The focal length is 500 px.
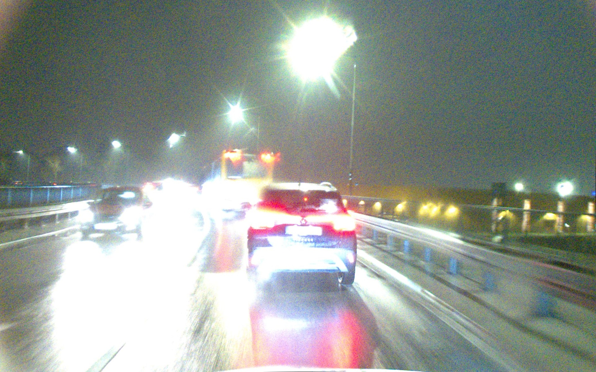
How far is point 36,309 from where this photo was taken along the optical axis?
6.18 m

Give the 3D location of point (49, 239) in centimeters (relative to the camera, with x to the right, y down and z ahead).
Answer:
(-712, 151, 1408)

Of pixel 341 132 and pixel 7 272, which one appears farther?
pixel 7 272

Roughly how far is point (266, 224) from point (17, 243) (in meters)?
9.13

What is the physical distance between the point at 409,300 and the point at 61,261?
703 centimetres

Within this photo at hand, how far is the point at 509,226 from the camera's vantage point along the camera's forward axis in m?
11.9

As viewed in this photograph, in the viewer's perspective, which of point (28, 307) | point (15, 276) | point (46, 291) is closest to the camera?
point (28, 307)

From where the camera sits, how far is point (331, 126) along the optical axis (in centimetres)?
678

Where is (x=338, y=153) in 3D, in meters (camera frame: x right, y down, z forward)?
(0.49, -0.39, 6.90)

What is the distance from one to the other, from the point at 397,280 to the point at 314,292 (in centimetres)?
201

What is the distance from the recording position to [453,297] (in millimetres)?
6706

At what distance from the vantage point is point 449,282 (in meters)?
7.64

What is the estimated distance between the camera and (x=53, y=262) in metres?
10.0

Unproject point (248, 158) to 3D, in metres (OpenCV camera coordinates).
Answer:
(-2.55, -1.10, 23.38)

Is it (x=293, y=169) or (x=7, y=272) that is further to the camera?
(x=7, y=272)

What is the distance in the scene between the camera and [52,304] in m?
6.41

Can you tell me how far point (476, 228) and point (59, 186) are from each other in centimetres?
2161

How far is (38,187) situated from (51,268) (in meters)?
15.9

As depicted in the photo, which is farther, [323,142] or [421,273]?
[421,273]

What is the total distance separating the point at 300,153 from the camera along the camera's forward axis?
22.2 feet

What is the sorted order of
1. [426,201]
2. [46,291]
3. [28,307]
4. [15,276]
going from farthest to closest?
[426,201]
[15,276]
[46,291]
[28,307]

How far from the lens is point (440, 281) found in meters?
7.72

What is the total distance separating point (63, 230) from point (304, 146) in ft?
39.7
